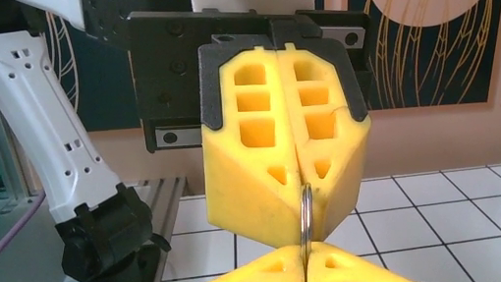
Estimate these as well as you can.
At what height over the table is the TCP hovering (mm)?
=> 308 mm
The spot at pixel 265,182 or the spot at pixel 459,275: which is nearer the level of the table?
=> the spot at pixel 459,275
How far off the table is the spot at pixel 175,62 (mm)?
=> 343 mm
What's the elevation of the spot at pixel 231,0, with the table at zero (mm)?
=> 364 mm
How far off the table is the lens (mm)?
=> 374 mm
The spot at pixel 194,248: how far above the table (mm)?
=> 0 mm
